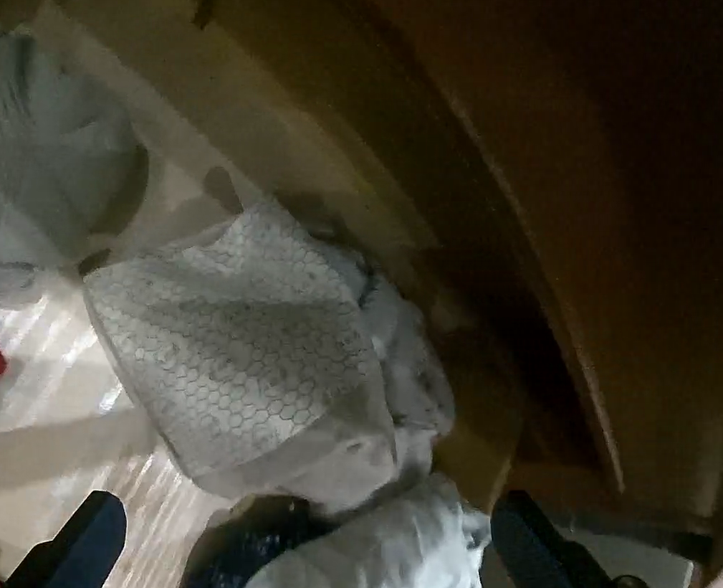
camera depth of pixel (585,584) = 0.062 m
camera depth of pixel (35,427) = 0.124 m
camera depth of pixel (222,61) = 0.194 m
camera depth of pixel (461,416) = 0.251 m
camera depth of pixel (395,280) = 0.263 m
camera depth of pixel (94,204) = 0.141 m
